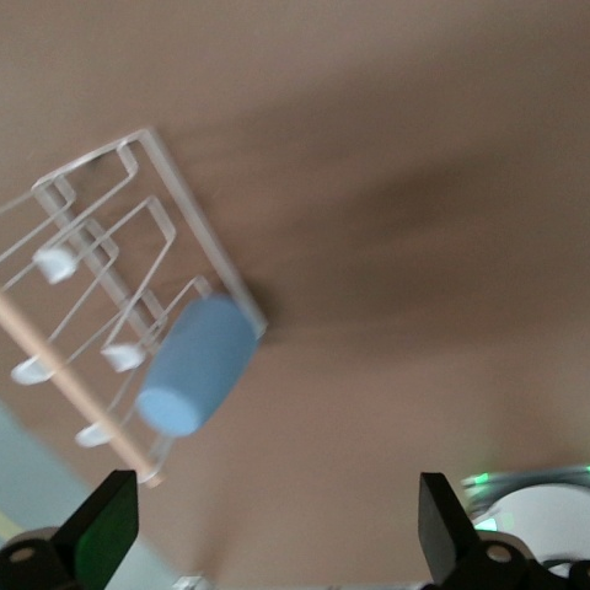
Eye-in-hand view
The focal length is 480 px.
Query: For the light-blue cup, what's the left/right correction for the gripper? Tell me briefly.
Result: Best guess: 7.4 centimetres to the left.
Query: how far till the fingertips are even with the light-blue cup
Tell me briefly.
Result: Estimated 23.4 centimetres.
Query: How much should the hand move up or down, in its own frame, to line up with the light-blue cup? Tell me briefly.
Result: Around 0.5 centimetres up, I think.
